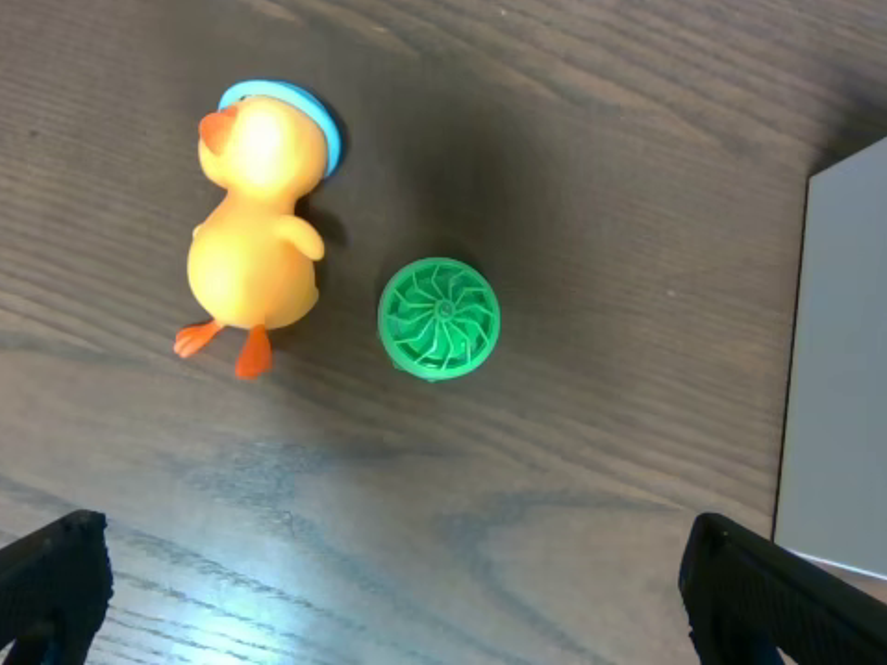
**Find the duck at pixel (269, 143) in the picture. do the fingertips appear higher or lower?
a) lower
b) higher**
a)

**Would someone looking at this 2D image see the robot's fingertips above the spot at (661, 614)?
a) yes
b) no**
a)

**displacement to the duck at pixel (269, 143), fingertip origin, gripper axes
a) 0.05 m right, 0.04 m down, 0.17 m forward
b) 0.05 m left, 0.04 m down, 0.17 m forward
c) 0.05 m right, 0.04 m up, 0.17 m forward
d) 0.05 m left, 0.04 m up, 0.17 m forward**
d)

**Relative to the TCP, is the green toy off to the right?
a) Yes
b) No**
a)

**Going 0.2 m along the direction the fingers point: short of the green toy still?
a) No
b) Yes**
a)

